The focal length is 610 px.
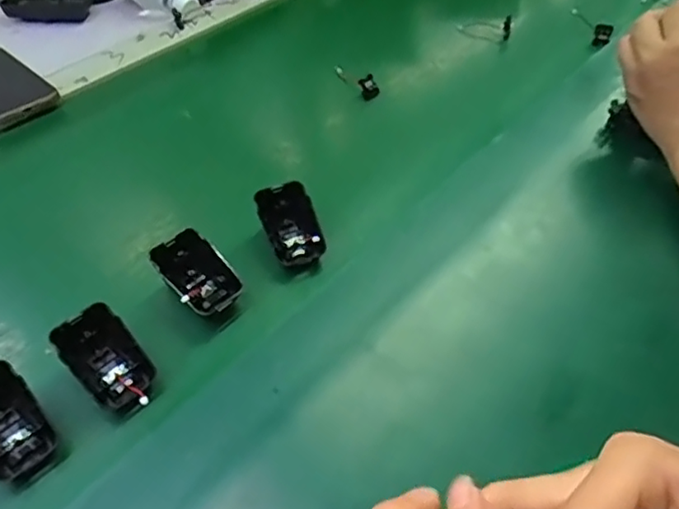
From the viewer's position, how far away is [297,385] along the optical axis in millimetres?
416

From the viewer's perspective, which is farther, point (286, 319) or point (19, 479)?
point (286, 319)

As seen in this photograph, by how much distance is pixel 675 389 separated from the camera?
1.412 ft

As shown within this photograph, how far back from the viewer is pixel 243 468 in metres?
0.380

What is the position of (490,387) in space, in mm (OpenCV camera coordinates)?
(105, 92, 420)

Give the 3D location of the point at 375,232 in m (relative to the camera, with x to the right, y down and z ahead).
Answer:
(0.064, -0.039, 1.087)

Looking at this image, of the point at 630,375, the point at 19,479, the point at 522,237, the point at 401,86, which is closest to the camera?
the point at 19,479

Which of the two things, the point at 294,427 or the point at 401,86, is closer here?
the point at 294,427

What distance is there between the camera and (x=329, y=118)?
1001 millimetres

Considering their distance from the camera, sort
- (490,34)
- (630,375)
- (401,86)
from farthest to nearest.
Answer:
1. (401,86)
2. (490,34)
3. (630,375)

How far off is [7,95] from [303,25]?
0.455 metres

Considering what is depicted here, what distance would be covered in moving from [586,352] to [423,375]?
0.126m

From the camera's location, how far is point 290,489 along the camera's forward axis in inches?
14.52

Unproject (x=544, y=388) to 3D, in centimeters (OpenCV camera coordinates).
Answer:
(14.3, 9.3, 42.3)

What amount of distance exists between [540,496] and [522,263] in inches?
11.09

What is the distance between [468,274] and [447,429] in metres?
0.135

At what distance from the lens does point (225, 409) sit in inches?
16.17

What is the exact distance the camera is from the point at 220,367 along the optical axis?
1.439 feet

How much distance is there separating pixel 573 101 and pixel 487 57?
0.177m

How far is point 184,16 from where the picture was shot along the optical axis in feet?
2.513

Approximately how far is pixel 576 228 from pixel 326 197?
1.999 feet

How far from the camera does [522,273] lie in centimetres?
48.5
